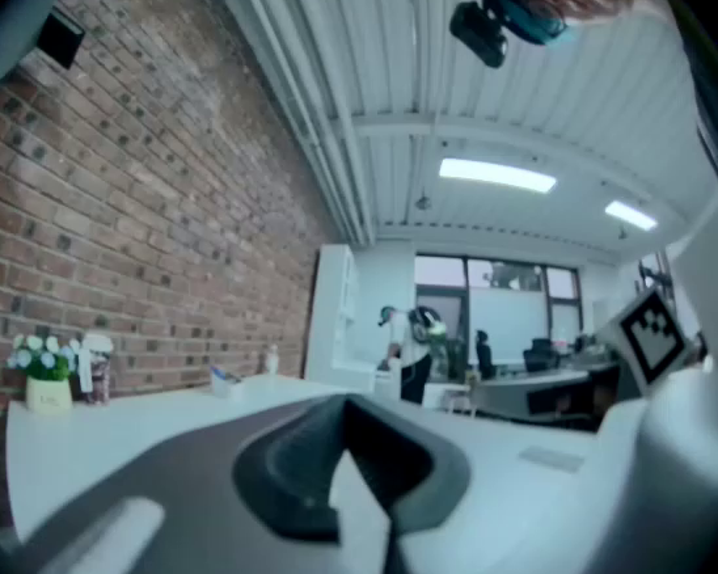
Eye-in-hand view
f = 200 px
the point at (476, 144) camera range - 1.62 m
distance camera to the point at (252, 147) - 0.87 m
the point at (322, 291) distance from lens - 1.79 m
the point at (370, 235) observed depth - 2.84 m
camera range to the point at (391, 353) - 1.99 m
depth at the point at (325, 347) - 1.65 m
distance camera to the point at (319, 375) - 1.59 m
